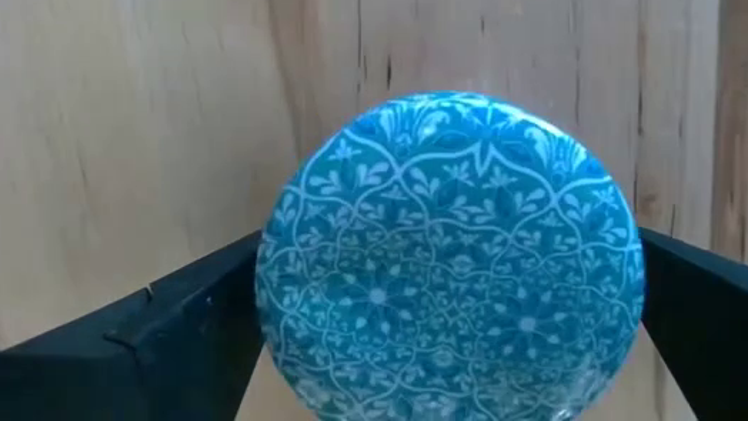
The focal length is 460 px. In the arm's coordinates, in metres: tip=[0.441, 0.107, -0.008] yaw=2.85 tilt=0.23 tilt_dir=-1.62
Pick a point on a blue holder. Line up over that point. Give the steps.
Blue holder: pixel (450, 257)
Going straight down, the gripper lands at: (462, 244)
Error right in the image ≈ -0.003 m
Error up in the image ≈ 0.009 m (as if seen from straight overhead; perspective puts the point's pixel below the landing spot)
Image right, in the arm's axes = (cos(yaw), sin(yaw)) = (cos(2.85), sin(2.85)) = (-0.958, 0.287)
Image up, in the arm's axes = (-sin(yaw), cos(yaw)) = (-0.287, -0.958)
Move = error right × image right + error up × image up = -0.003 × (-0.958, 0.287) + 0.009 × (-0.287, -0.958) = (0.000, -0.009) m
New position = tip + move = (0.441, 0.107) + (0.000, -0.009) = (0.441, 0.098) m
Distance to move = √(0.000² + (-0.009)²) = 0.009 m
Lined up before the move (within 0.02 m)? 0.009 < 0.02, so yes
